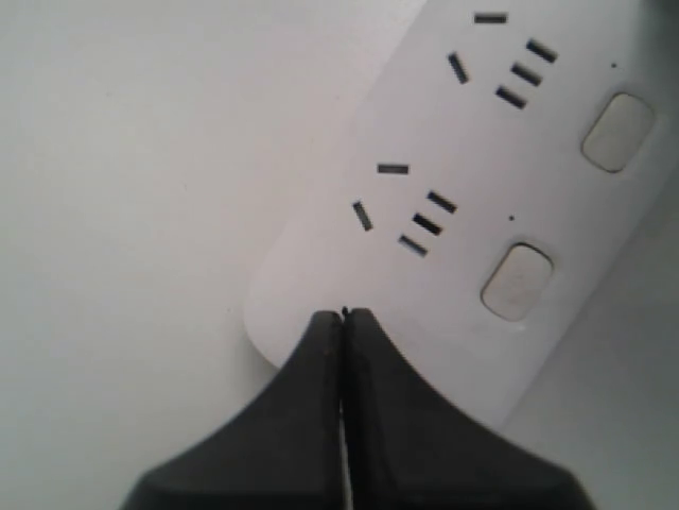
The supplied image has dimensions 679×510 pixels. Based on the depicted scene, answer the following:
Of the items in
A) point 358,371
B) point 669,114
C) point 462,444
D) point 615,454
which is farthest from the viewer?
point 615,454

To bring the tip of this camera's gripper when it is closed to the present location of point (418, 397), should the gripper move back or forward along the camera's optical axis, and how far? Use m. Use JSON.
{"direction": "back", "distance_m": 0.040}

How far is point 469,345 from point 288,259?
4.7 cm

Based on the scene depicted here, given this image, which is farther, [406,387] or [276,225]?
[276,225]

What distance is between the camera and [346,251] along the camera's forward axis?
0.123m

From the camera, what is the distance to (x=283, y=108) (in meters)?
0.147

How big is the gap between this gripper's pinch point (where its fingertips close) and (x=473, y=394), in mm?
30

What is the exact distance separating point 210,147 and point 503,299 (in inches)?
3.49

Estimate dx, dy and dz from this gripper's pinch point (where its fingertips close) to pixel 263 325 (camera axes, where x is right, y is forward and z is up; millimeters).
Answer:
(-19, 5, 9)

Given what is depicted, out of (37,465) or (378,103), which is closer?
(378,103)

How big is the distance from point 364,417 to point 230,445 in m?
0.020

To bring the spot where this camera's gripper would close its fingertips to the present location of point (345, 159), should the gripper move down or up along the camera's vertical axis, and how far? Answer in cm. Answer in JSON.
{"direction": "up", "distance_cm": 4.9}

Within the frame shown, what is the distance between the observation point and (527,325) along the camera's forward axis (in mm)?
122

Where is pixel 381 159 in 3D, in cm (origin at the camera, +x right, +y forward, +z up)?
(1.0, 12.3, 1.7)

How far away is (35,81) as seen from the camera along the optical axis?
0.152m

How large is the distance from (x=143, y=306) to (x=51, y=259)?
0.099ft

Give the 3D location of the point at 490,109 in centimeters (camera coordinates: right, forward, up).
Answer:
(3.5, 12.1, 2.8)

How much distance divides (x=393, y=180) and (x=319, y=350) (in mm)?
46

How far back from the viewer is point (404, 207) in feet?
0.402

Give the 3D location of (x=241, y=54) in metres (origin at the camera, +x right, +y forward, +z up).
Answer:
(-0.027, 0.148, 0.050)

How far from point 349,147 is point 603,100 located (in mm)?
58

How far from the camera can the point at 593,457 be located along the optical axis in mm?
143

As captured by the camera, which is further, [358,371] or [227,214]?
[227,214]

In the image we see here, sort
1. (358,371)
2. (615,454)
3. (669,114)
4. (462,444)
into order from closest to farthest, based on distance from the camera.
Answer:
1. (462,444)
2. (358,371)
3. (669,114)
4. (615,454)

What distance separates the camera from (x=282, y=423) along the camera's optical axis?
0.071m

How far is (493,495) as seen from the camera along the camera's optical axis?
5.1 cm

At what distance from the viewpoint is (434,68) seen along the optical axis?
0.400 ft
